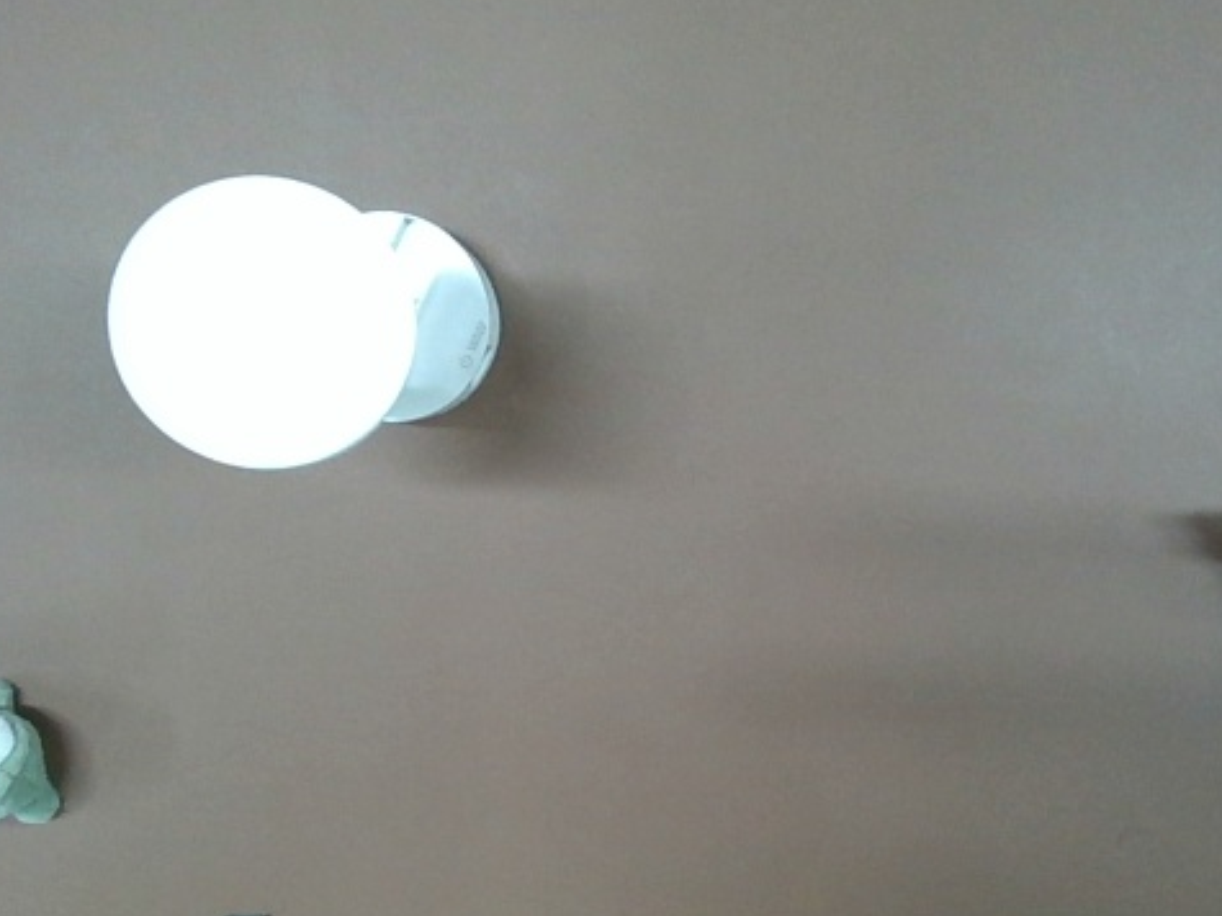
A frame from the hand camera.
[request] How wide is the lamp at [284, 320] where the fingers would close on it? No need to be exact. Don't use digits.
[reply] One hundred twelve millimetres
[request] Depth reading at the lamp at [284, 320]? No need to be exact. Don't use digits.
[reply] Three hundred eighty-eight millimetres
